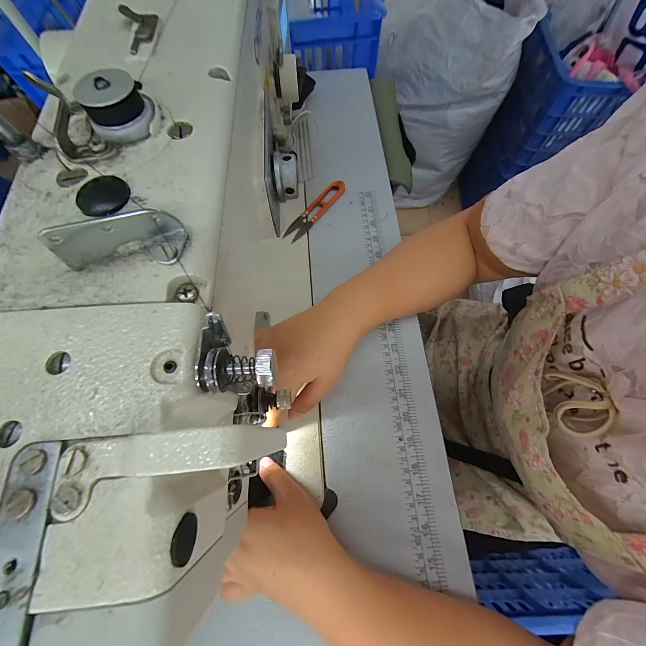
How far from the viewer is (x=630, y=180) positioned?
0.189 metres

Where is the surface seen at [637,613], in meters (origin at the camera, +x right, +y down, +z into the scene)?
(0.194, 0.179, 0.177)

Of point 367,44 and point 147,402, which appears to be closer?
point 147,402

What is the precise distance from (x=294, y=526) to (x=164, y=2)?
36.3 centimetres

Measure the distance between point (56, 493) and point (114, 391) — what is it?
0.098ft

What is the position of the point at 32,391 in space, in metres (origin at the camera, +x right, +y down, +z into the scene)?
(-0.094, 0.022, 0.093)

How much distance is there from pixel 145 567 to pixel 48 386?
6.3cm

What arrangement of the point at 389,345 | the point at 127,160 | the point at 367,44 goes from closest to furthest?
1. the point at 127,160
2. the point at 389,345
3. the point at 367,44

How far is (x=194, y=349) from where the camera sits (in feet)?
0.336

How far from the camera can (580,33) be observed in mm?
876

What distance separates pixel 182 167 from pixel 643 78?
1.264 metres

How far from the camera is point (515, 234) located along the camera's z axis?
0.275 m

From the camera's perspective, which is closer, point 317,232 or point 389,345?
point 389,345

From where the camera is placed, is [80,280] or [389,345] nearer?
[80,280]

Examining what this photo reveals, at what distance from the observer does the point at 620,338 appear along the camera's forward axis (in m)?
0.200

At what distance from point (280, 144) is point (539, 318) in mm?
285

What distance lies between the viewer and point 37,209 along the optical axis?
120mm

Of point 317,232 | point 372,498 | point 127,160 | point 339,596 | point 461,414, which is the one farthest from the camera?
point 461,414

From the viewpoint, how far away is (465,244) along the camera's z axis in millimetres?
316

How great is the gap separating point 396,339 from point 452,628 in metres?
0.242

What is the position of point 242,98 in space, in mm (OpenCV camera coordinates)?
(-60, -166, 212)

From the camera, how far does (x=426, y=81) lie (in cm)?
94.9

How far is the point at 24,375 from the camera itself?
0.309 feet
